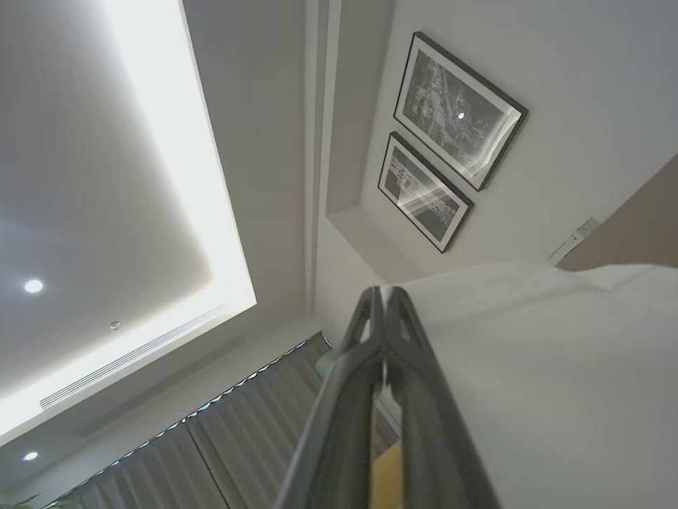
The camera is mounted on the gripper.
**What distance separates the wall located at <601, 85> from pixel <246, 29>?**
They're about 1.49 m apart.

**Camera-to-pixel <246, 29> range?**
1.65 m from the camera.

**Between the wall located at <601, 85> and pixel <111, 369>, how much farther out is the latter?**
Around 1.78 m, I think.

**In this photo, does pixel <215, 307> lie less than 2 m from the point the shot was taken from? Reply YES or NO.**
NO.

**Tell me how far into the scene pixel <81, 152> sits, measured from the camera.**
1.73 m or so.

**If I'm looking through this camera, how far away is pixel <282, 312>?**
It's 3.71 m away.

